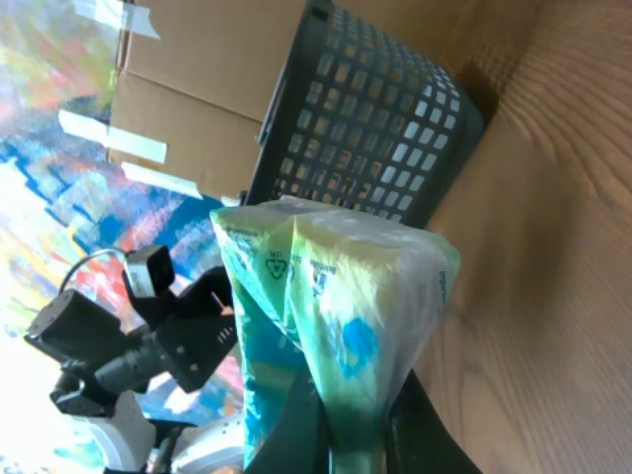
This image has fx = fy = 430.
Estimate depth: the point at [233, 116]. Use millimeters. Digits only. 936
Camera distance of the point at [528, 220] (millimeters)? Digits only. 412
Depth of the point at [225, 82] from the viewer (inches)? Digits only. 35.3
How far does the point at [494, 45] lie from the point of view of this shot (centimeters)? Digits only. 61.6
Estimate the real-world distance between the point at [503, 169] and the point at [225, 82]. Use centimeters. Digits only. 62.5
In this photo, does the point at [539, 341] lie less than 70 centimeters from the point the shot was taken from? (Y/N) Y
